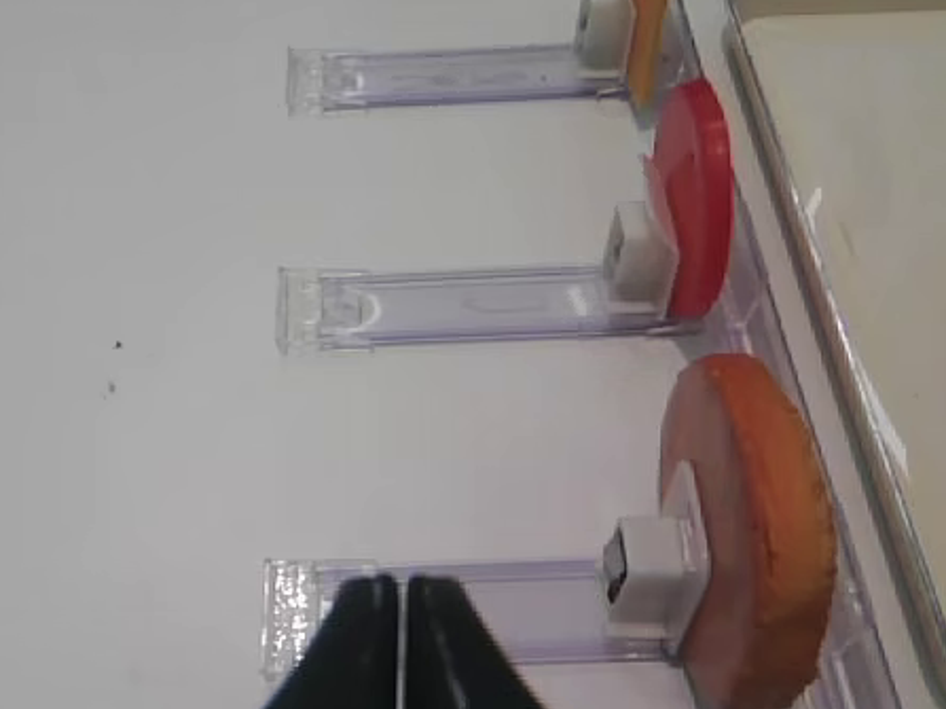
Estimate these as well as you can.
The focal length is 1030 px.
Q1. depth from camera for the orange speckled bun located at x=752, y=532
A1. 0.253 metres

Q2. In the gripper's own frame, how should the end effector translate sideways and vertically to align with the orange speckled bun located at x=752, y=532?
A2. 0.087 metres to the right, 0.057 metres down

